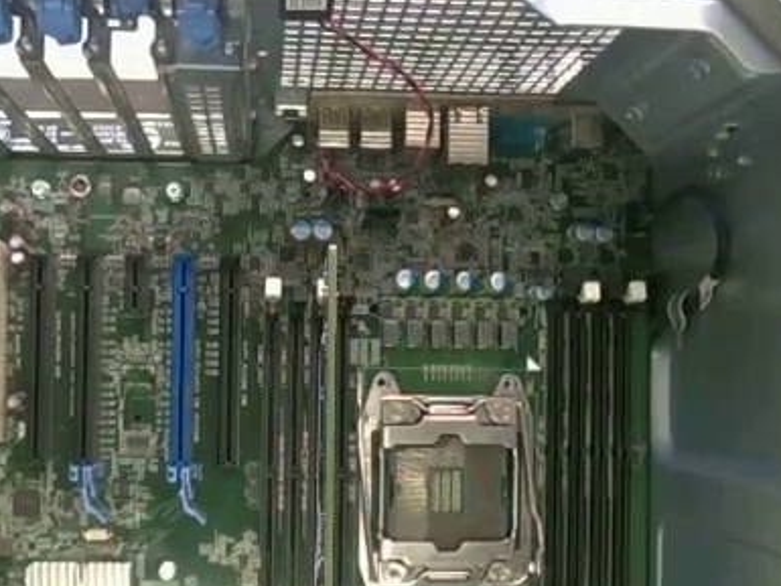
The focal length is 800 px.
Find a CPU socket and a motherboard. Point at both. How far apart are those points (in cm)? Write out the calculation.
CPU socket: at (447, 463), depth ~ 34.8 cm
Motherboard: at (254, 402), depth ~ 34.8 cm
Offset in the image plane ~ 8.8 cm
Depth offset = 34.8 - 34.8 = 0.0 cm
Total distance = sqrt(offset in the image plane**2 + depth offset**2) = sqrt(8.8**2 + 0.0**2) = 8.8 cm
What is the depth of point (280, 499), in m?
0.35
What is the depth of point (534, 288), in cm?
35.2
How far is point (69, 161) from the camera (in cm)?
35.0
